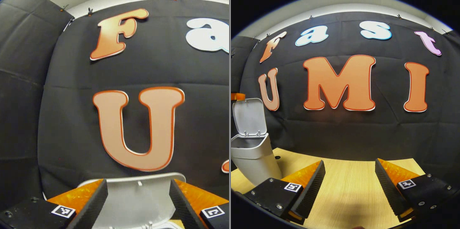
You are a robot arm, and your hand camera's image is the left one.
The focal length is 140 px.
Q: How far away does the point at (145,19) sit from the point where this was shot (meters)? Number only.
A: 0.506
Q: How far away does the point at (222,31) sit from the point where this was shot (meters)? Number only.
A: 0.323
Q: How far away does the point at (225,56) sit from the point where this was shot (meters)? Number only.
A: 0.325
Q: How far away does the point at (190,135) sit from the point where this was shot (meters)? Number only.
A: 0.374
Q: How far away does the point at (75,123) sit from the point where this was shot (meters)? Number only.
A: 0.584
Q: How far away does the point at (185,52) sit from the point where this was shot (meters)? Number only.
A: 0.405
